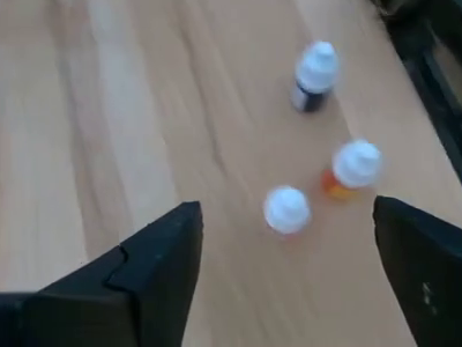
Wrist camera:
Hit the white-capped dropper bottle at 315,71 sideways toward the farthest side edge of the frame. Which way is that, left or right?
Answer:
left
Is it false that the white-capped dropper bottle at 315,71 sits left of the photo's centre?
Answer:
yes
Which way should the camera turn, left or right, for the small orange bottle at 352,174 to still be visible after whatever is at the centre of the current view has left the frame?
Answer:
right
